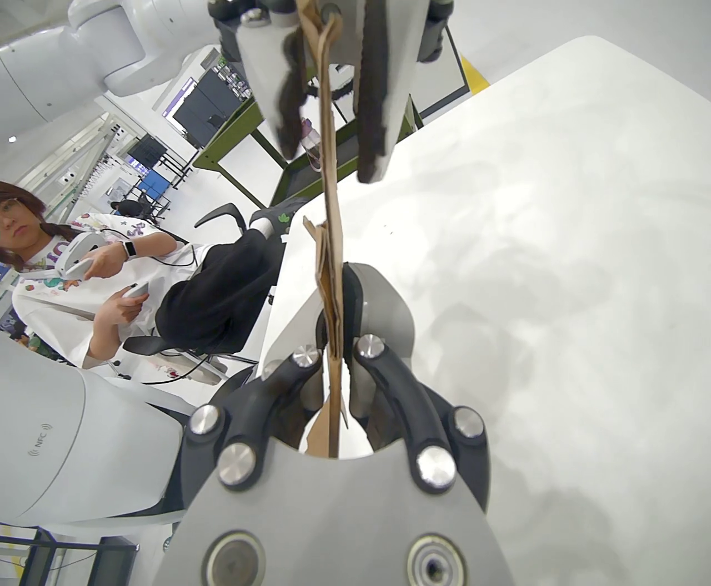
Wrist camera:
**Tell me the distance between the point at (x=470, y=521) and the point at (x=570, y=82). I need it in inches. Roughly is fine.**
19 inches

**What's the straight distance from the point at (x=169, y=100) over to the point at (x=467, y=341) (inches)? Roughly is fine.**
247 inches

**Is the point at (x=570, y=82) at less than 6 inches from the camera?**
no

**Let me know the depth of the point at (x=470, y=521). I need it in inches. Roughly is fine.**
2 inches

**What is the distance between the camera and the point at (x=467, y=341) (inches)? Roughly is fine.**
10 inches

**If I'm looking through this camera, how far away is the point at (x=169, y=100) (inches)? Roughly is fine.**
177 inches

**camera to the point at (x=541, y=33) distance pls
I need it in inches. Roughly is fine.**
47 inches

